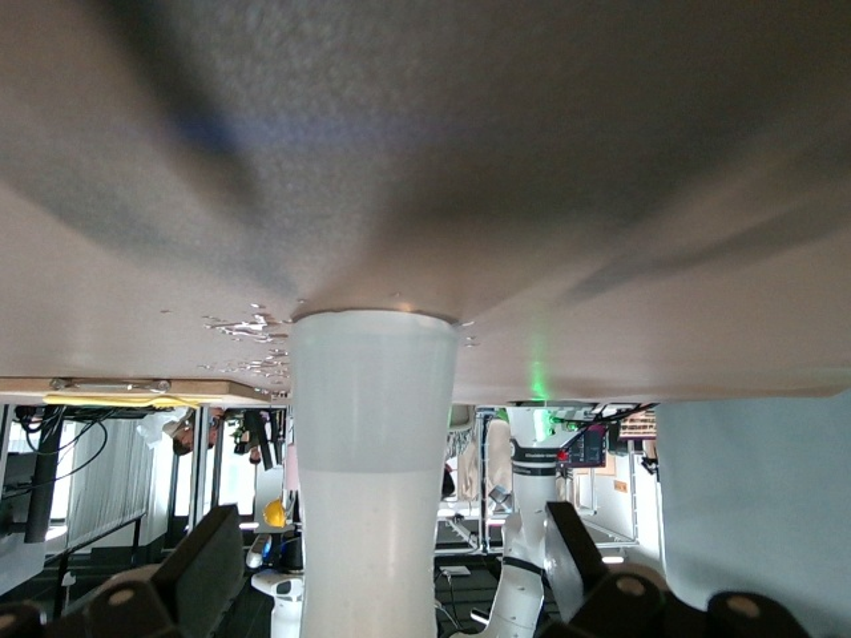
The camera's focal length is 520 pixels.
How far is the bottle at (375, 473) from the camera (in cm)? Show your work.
Actual size ≈ 5.5 cm
Opposite edges: (299, 472), (440, 475)
Size in pixels = √((440 − 299)² + (475 − 472)²) = 141 px
Depth = focal length × actual size ÷ size in pixels = 520 × 5.5 ÷ 141 = 20.3 cm
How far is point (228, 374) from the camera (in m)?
0.487
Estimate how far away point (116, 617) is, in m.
0.097
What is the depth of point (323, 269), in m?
0.138
